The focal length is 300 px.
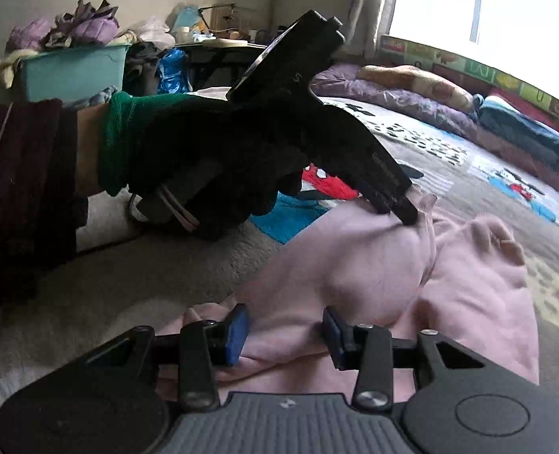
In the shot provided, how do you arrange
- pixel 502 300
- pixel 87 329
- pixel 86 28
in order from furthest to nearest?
pixel 86 28 → pixel 502 300 → pixel 87 329

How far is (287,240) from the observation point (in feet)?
0.731

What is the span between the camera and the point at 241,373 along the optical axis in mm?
121

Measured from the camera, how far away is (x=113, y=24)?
82.9 cm

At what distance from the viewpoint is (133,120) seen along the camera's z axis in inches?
6.58

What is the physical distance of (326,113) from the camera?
0.168 m

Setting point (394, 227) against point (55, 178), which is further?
point (394, 227)

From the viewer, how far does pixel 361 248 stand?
187mm

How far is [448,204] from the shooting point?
340mm

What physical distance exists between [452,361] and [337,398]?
0.038 m

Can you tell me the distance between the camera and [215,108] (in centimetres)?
17.4

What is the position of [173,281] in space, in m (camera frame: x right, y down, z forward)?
(-0.065, 0.033, 0.173)

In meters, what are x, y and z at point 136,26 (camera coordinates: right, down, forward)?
(-0.706, -1.003, 1.095)

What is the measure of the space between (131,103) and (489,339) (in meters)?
0.271

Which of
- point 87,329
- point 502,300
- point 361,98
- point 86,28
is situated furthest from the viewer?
point 361,98

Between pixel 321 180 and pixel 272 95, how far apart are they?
0.171m

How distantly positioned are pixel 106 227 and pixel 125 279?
66 millimetres

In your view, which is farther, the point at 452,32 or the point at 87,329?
the point at 452,32

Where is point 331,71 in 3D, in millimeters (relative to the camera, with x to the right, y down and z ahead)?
(285, -870, 1477)

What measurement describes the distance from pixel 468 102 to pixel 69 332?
139.9cm

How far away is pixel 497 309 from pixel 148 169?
25.5 cm

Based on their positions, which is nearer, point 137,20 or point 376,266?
point 376,266

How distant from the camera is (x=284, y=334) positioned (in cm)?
13.7
